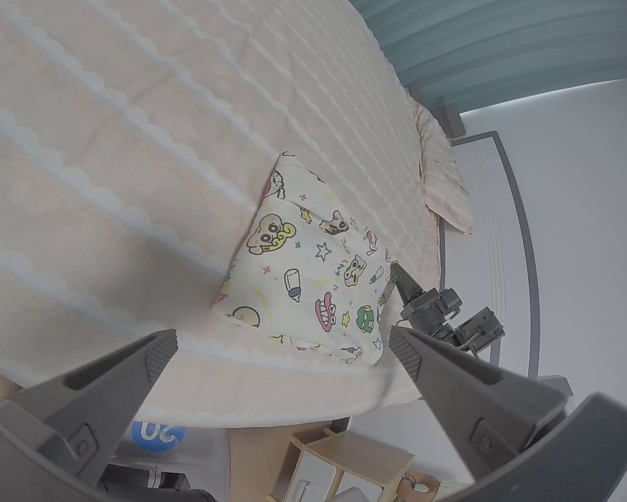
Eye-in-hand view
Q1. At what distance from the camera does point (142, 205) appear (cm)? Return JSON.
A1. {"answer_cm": 14.9}

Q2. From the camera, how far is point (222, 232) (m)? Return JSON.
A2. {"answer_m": 0.209}

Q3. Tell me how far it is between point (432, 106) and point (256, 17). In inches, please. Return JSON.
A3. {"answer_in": 68.5}

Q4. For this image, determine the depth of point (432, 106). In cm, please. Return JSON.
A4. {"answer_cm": 145.0}

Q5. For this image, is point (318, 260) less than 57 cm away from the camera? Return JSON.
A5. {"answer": true}

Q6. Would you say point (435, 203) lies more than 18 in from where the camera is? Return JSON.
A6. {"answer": true}

